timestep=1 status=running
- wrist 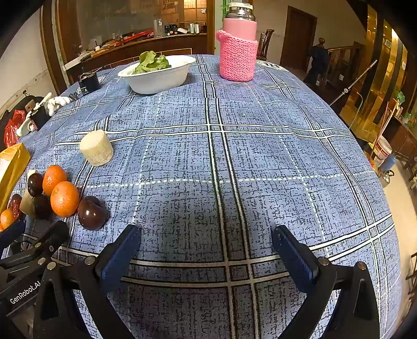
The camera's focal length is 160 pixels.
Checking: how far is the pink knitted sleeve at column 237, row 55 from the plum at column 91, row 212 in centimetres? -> 34
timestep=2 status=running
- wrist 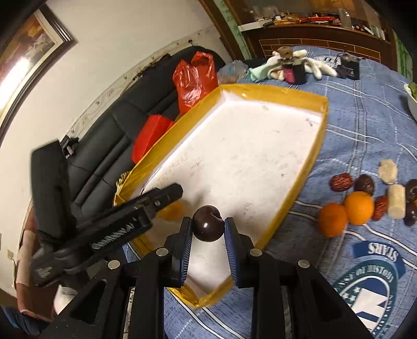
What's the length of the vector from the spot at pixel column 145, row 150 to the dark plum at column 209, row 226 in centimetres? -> 74
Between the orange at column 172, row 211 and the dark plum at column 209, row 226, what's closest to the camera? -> dark plum
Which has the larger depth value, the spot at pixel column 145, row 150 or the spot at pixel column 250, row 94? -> spot at pixel column 145, row 150
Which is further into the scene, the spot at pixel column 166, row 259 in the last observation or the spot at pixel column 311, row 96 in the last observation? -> spot at pixel column 311, row 96 in the last observation
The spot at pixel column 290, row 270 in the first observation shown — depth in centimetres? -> 7
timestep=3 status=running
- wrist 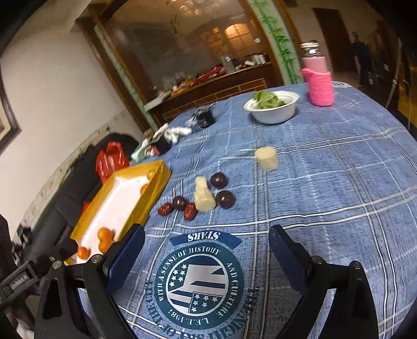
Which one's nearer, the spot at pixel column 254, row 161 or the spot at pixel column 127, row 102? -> spot at pixel column 254, row 161
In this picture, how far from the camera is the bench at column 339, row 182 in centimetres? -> 17
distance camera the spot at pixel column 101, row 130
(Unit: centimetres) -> 139
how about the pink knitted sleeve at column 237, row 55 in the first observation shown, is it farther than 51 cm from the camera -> No
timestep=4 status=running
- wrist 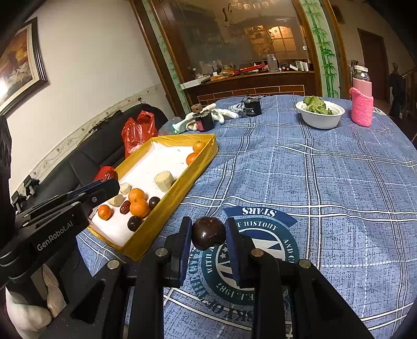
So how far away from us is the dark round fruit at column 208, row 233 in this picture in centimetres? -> 11
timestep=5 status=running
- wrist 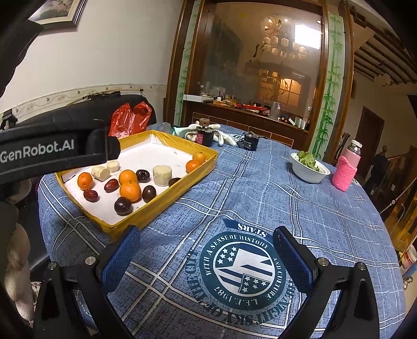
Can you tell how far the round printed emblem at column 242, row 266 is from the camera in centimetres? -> 18
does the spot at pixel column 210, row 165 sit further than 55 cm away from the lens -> No
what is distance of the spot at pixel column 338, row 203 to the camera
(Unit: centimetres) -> 35
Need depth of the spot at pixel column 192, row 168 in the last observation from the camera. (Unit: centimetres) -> 34
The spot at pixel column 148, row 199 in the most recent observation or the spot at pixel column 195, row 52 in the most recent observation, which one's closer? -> spot at pixel column 148, row 199 in the most recent observation
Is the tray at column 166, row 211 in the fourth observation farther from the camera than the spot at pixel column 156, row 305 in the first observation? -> Yes
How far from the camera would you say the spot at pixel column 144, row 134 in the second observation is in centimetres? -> 83
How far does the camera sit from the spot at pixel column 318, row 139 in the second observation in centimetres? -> 15
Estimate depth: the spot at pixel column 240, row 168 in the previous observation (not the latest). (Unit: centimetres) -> 30
